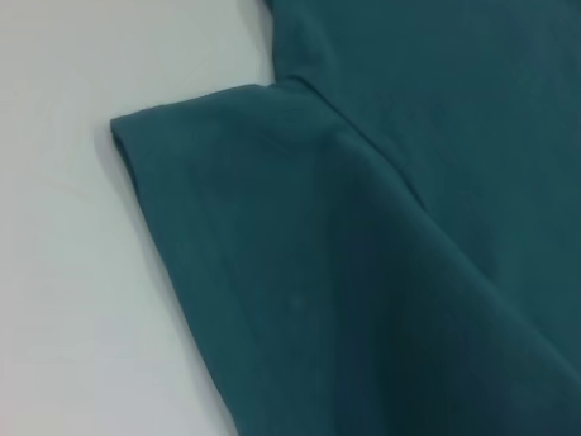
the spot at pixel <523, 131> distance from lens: 34 cm.
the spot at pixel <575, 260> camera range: 29 cm.
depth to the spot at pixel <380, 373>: 23 cm.
